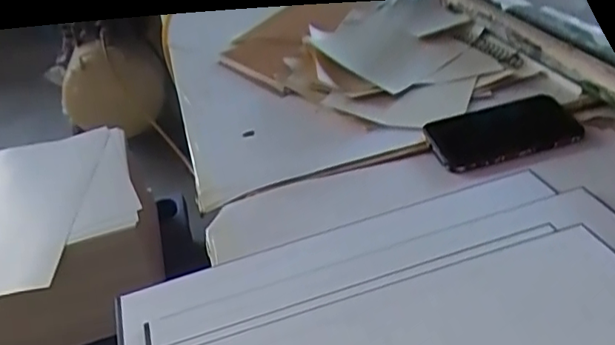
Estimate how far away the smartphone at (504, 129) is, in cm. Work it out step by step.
Edges: (432, 151), (572, 116)
Physical size across the view ~ 14.6 cm
Size in pixels = sqrt((572 - 432)**2 + (151 - 116)**2) = 144 px
Focal length ~ 590 px
Depth = focal length * physical size / size in pixels = 590 * 14.6 / 144 = 59.8 cm
